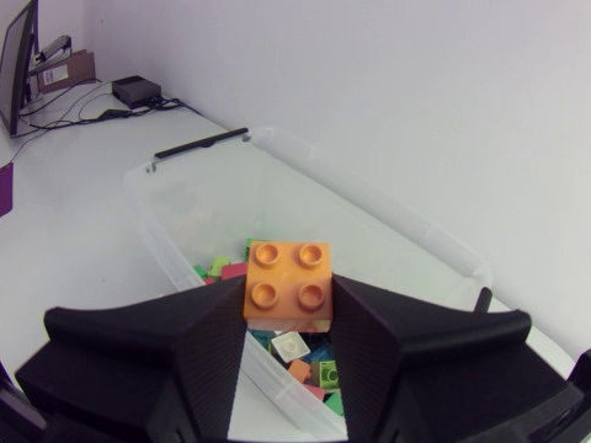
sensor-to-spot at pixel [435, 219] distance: 17.5 inches
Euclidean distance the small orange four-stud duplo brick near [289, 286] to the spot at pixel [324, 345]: 8.7 inches
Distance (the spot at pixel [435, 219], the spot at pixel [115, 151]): 27.0 inches
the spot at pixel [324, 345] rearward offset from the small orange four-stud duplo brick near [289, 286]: 7.4 inches
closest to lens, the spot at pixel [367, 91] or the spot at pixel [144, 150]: The spot at pixel [367, 91]
